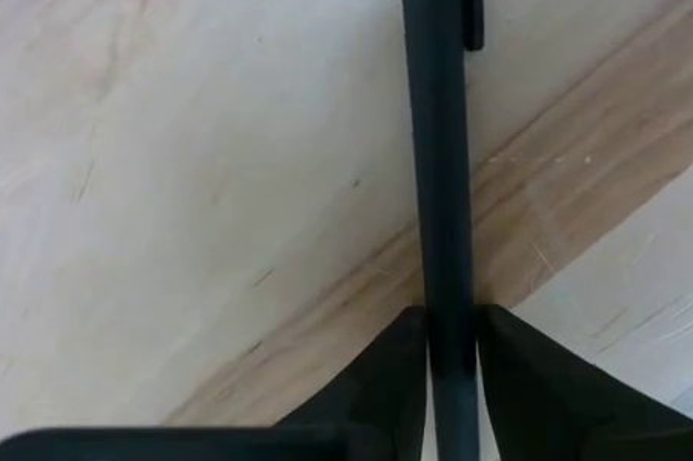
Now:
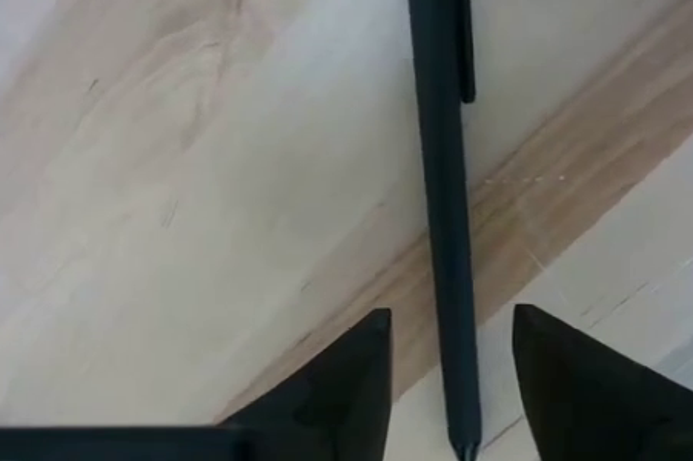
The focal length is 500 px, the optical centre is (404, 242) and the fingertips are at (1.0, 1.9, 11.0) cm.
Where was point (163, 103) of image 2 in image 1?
[65, 38]
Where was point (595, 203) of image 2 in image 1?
[629, 192]
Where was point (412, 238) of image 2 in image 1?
[394, 228]
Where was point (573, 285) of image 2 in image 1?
[591, 294]
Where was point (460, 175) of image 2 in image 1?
[458, 148]
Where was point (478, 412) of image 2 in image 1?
[477, 447]
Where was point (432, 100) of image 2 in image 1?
[428, 42]
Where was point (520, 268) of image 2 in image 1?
[527, 269]
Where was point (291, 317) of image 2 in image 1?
[238, 322]
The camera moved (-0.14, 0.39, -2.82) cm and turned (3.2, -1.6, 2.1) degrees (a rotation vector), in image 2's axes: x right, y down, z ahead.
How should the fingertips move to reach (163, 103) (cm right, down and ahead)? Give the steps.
Match in image 1: (65, 38)
Lens distortion: small
With the camera's turn undone = (65, 38) rotated by (-3.2, 1.6, -2.1) degrees = (85, 85)
Disparity in x = 85 - 163 = -78 px
Pixels from centre = 85 - 404 = -319 px
Depth = (focal length * move right - pixels from centre * move ahead) / disparity = (500 * (-0.14) - (-319) * (-2.82)) / (-78) = (-70 - 899.58) / (-78) = -969.58 / (-78) = 12.4 cm
Right of the camera = (x - centre x) * depth / focal length = (163 - 404) * 12.4 / 500 = -6.0 cm
Down from the camera = (y - centre y) * depth / focal length = (103 - 242) * 12.4 / 500 = -3.4 cm
Offset = (right, down, depth) - fingertips = (-6.0, -3.4, 12.4) - (1.0, 1.9, 11.0) = (-7.0, -5.3, 1.4) cm
Between the fingers? no
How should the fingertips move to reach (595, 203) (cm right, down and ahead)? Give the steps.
Match in image 1: (629, 192)
Lens distortion: small
With the camera's turn undone = (629, 192) rotated by (-3.2, 1.6, -2.1) degrees = (643, 211)
Disparity in x = 643 - 595 = 48 px
Pixels from centre = 643 - 404 = 239 px
Depth = (focal length * move right - pixels from centre * move ahead) / disparity = (500 * (-0.14) - 239 * (-2.82)) / 48 = (-70 - (-673.98)) / 48 = 603.98 / 48 = 12.6 cm
Right of the camera = (x - centre x) * depth / focal length = (595 - 404) * 12.6 / 500 = 4.8 cm
Down from the camera = (y - centre y) * depth / focal length = (203 - 242) * 12.6 / 500 = -1.0 cm
Offset = (right, down, depth) - fingertips = (4.8, -1.0, 12.6) - (1.0, 1.9, 11.0) = (3.8, -2.9, 1.6) cm
Between the fingers? no
